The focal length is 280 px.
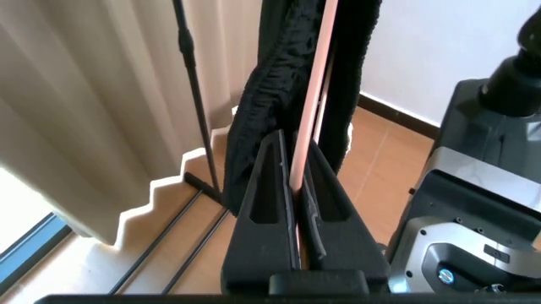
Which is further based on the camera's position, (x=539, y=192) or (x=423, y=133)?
(x=423, y=133)

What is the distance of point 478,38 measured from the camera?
1121mm

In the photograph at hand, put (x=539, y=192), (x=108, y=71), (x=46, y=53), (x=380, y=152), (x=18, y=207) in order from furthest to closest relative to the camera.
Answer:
(x=380, y=152), (x=18, y=207), (x=108, y=71), (x=46, y=53), (x=539, y=192)

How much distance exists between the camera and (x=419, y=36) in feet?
4.053

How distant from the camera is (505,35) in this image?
1071 millimetres

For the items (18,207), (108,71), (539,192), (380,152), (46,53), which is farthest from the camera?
(380,152)

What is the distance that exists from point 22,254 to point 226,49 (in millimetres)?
1135

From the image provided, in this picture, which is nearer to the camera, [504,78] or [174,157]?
[504,78]

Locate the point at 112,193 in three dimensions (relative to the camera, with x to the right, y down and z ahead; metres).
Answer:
(-0.595, 0.158, 1.044)

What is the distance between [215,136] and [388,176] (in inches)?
36.03

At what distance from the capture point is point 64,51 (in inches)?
27.08

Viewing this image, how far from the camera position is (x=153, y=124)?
39.01 inches

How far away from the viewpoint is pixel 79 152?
32.55 inches

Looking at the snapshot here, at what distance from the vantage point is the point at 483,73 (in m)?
1.188

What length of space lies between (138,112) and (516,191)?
976 mm

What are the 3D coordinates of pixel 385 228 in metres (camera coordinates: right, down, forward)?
(0.524, 0.338, 1.219)

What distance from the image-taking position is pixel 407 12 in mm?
1200

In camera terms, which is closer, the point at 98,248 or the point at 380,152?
the point at 98,248

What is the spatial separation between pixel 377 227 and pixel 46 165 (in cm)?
122.6

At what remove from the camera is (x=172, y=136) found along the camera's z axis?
1158 millimetres

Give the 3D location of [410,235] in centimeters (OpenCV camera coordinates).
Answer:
(18.4, 10.7, 35.3)

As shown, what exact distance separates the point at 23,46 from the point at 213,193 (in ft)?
2.762

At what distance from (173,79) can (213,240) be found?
666 millimetres
